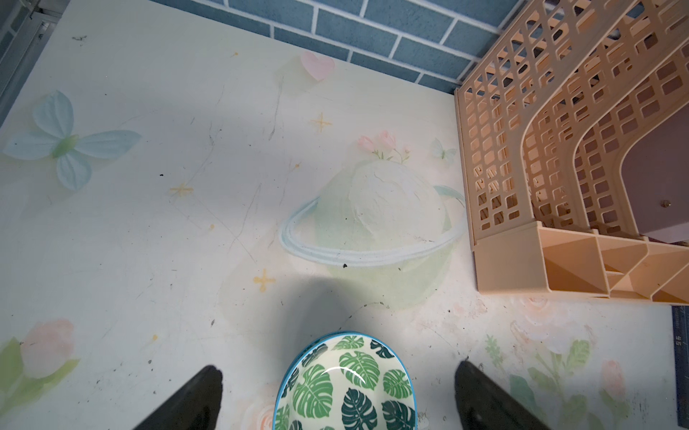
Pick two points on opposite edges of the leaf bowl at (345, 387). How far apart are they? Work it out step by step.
True span ≈ 11.2 cm
Edges: (282, 380), (410, 380)
Span in the image = 410 - 282 = 128 px
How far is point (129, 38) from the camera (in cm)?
30.6
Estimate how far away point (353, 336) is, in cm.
21.2
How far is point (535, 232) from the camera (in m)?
0.252
